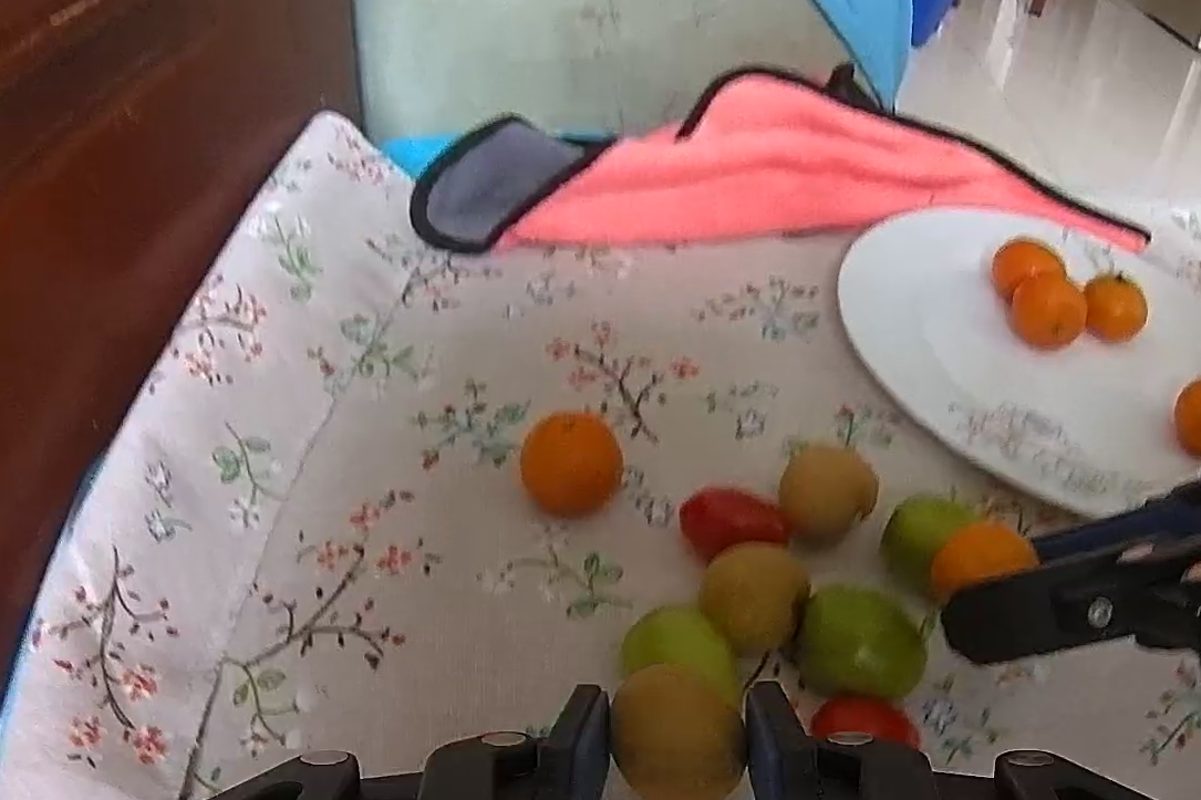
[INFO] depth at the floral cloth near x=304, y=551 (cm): 23
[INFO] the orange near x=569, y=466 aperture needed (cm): 3
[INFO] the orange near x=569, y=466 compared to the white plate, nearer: orange
